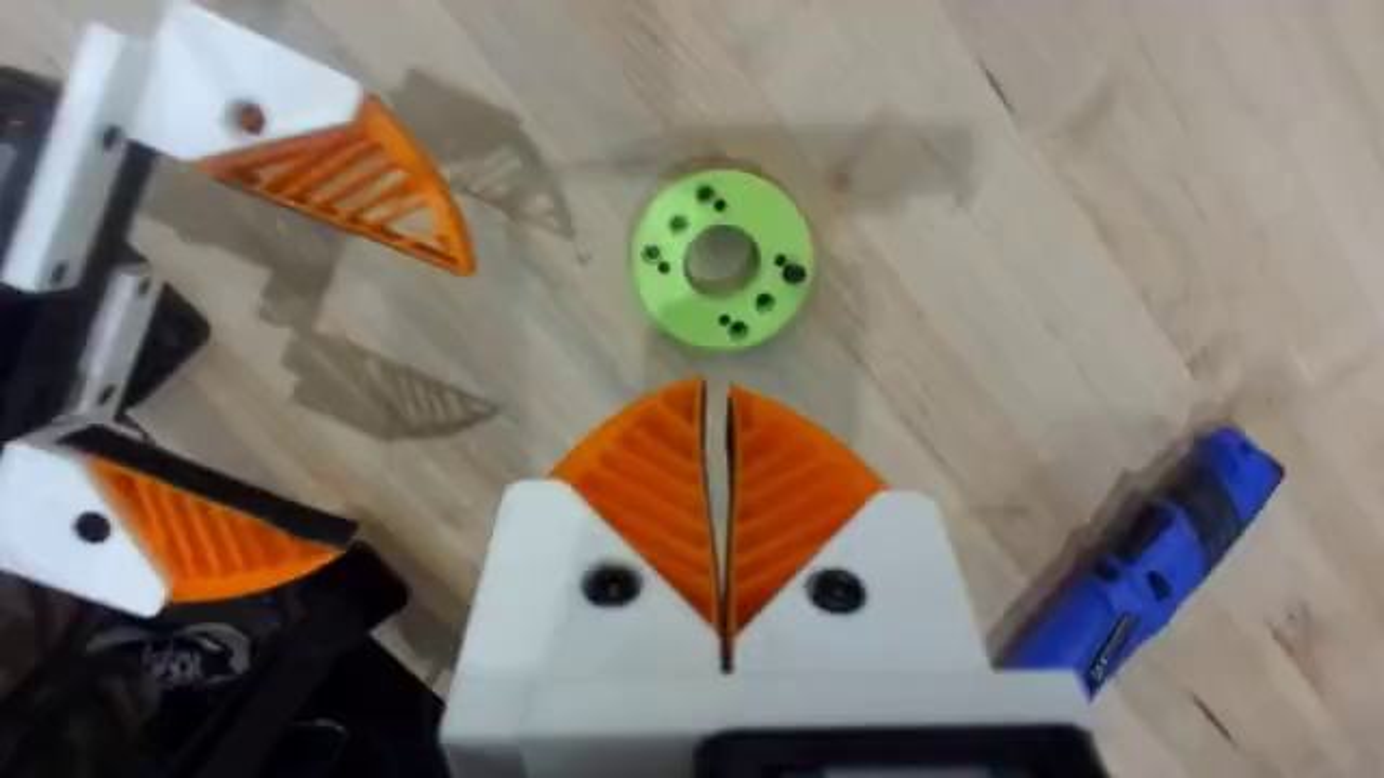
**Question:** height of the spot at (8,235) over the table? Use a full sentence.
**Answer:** Relative to the table, the height of the spot at (8,235) is 19.4 cm.

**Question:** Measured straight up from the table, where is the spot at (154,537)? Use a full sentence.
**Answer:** Measured up from the table, the spot at (154,537) is at 18.0 cm.

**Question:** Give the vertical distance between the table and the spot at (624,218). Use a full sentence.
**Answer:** Relative to the table, the height of the spot at (624,218) is 0.0 cm.

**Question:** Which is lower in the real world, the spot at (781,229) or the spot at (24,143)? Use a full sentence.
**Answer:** Of the spot at (781,229) and the spot at (24,143), the spot at (781,229) is lower.

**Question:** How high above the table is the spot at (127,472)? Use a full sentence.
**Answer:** Relative to the table, the height of the spot at (127,472) is 17.7 cm.

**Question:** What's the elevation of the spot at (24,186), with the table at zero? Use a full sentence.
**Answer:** The spot at (24,186) is 19.2 cm above the table.

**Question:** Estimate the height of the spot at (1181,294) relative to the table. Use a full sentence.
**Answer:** The spot at (1181,294) is 0.0 cm above the table.

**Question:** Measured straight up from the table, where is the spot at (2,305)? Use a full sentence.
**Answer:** The spot at (2,305) is 18.7 cm above the table.

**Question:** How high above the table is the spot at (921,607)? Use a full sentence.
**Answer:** Relative to the table, the height of the spot at (921,607) is 32.1 cm.

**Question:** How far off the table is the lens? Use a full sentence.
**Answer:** The camera is 40.1 cm above the table.

